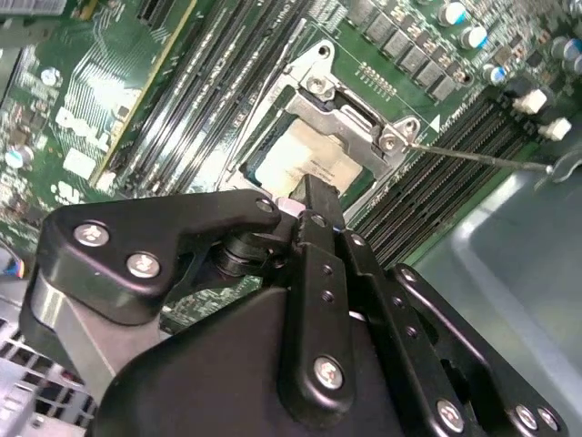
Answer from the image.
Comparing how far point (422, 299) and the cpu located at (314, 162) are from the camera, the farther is the cpu located at (314, 162).
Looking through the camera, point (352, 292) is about 106 millimeters away.
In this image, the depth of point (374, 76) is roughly 168 millimeters.
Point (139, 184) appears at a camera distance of 185 millimeters.
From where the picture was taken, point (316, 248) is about 100 millimeters away.
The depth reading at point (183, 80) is 164 millimeters.
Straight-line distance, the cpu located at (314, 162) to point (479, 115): 85 millimeters.
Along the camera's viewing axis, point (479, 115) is 177 millimeters out.
